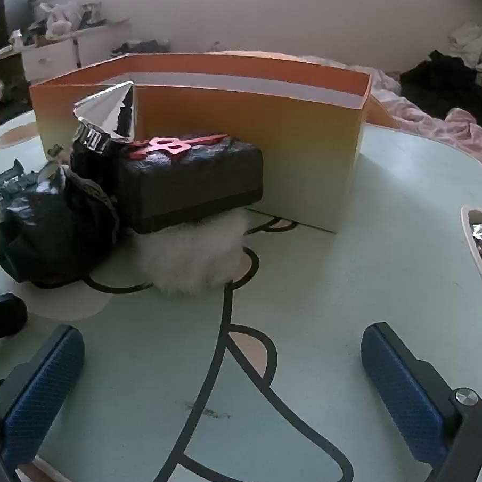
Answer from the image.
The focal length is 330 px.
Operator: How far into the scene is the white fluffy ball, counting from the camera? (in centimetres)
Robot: about 12.3 centimetres
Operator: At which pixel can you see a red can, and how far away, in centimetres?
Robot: I can't see the red can here.
